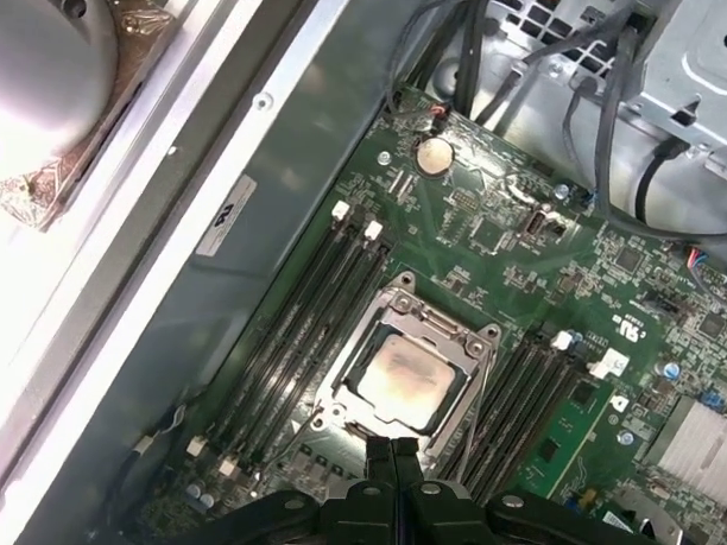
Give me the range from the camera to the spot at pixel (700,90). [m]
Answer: 0.181 m.
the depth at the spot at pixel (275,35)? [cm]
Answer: 11.8 cm.
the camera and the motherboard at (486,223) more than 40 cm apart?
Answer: No.
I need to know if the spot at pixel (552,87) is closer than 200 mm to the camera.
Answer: No.
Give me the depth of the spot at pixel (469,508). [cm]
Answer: 10.0 cm.
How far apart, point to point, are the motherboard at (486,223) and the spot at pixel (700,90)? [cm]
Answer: 11.2 cm.
